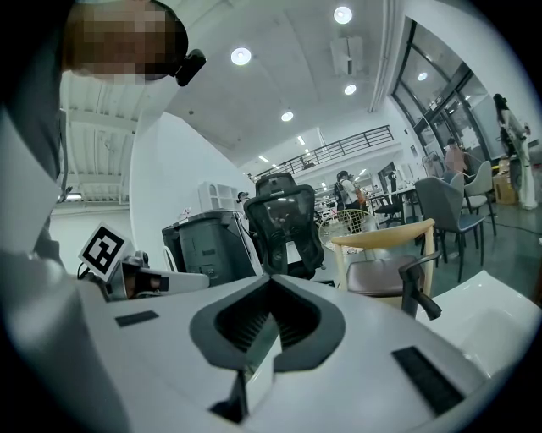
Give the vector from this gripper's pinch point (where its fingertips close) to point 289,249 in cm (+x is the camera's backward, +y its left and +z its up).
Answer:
(-78.6, -13.5, -20.9)

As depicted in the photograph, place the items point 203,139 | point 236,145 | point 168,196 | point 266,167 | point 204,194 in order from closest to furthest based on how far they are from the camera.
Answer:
point 168,196
point 204,194
point 203,139
point 236,145
point 266,167

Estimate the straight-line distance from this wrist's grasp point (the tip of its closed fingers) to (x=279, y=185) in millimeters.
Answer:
773

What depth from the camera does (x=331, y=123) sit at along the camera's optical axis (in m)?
4.74

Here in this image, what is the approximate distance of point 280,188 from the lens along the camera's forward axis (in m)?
0.83

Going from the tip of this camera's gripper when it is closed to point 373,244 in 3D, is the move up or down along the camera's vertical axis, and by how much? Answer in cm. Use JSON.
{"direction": "down", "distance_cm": 4.5}

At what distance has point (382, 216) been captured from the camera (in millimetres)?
2420

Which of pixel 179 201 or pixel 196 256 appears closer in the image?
pixel 196 256

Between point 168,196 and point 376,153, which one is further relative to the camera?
point 376,153

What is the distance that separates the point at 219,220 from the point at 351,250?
1.06m

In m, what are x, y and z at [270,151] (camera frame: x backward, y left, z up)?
(-5.814, 0.042, 2.994)

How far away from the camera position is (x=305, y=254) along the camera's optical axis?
0.90m

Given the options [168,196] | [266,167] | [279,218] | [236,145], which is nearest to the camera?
[279,218]

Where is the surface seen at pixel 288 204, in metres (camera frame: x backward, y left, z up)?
(-0.896, -0.120, 0.066)

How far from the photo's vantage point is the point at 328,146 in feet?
16.25

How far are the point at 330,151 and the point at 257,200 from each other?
17.667ft

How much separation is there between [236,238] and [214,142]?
18.982 feet

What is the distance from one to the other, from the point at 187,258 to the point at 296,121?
6153mm

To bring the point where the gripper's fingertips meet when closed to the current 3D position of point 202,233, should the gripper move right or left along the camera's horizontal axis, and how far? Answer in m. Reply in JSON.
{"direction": "left", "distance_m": 0.560}

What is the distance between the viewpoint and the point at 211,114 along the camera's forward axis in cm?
391.4

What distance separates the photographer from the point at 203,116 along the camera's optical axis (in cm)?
387.4

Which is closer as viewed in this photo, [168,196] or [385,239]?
[385,239]

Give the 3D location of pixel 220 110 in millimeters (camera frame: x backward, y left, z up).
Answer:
(-3868, 1925, 3921)

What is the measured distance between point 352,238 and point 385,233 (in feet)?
0.36

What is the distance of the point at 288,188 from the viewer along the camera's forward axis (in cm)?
84.5

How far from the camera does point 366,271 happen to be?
541mm

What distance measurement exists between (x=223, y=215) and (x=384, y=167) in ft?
23.20
